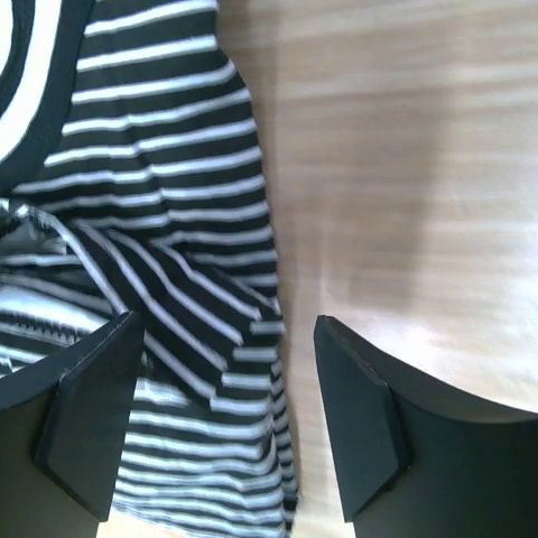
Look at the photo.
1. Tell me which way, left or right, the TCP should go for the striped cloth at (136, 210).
Left.
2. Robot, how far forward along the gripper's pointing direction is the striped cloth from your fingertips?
3.9 centimeters.
